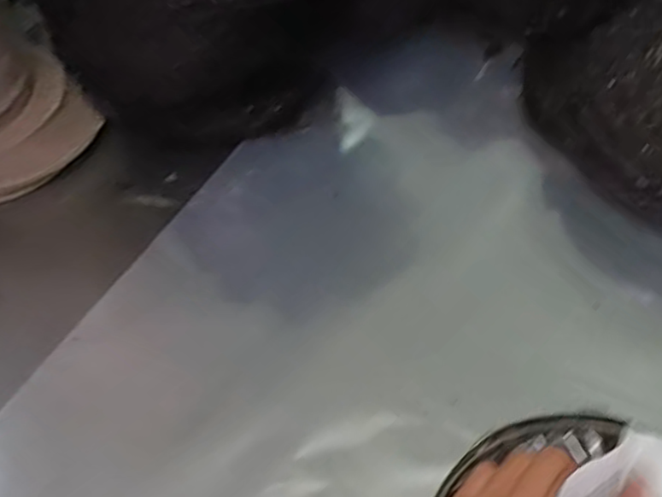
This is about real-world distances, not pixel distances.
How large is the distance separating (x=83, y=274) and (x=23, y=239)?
0.207ft

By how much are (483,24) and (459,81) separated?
0.208 feet

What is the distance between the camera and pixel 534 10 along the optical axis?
2.141 feet

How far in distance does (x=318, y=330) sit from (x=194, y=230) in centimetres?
13.3

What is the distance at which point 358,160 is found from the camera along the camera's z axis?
25.53 inches

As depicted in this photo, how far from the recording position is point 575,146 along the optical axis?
0.56 meters

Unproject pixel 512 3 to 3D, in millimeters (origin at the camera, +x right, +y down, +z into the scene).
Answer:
(183, -244, 651)

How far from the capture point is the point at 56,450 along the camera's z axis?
0.51 m

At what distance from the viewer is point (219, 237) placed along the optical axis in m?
0.60

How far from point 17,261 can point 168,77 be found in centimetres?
19.3

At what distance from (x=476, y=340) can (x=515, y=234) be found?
99 millimetres

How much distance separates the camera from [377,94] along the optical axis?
0.70 meters

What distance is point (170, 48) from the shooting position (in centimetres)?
55.2

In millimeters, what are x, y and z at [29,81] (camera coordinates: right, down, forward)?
(-235, -136, 626)

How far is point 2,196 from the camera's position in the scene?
645 millimetres

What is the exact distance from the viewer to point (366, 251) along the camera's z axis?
60.2 centimetres

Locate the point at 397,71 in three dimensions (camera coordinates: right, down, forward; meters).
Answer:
(0.073, -0.180, 0.692)
